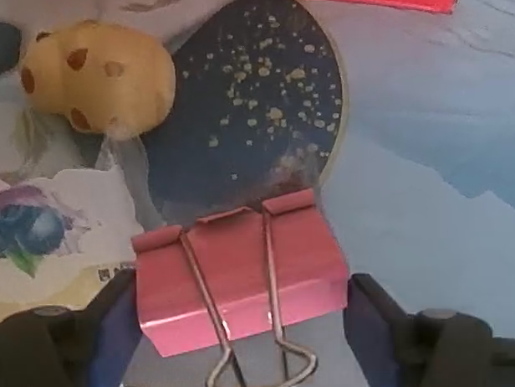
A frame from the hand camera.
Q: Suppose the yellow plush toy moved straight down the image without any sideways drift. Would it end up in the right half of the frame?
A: No.
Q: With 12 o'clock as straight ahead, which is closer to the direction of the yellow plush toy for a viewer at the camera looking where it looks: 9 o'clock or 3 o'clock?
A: 9 o'clock.
